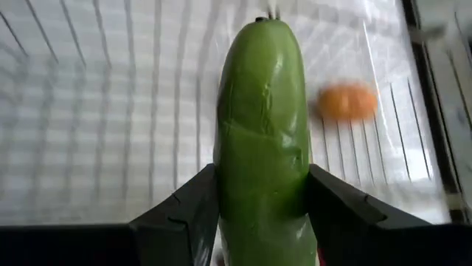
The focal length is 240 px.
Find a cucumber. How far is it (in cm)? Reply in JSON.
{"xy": [262, 137], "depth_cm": 8.6}
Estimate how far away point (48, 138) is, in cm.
25.5
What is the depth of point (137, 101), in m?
0.30
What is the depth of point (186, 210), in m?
0.06
